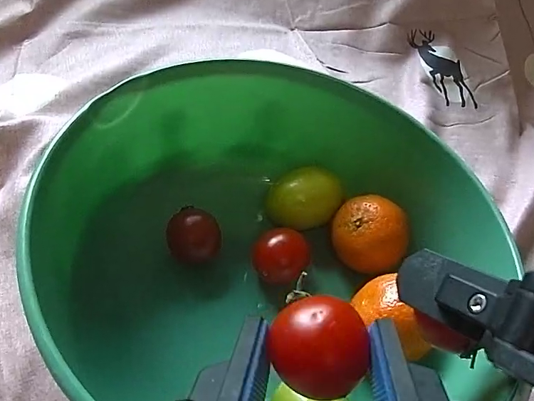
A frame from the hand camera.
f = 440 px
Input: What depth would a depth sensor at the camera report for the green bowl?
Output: 178 millimeters
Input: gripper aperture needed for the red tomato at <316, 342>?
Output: 28 millimeters
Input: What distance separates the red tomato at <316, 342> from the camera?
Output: 109 millimeters
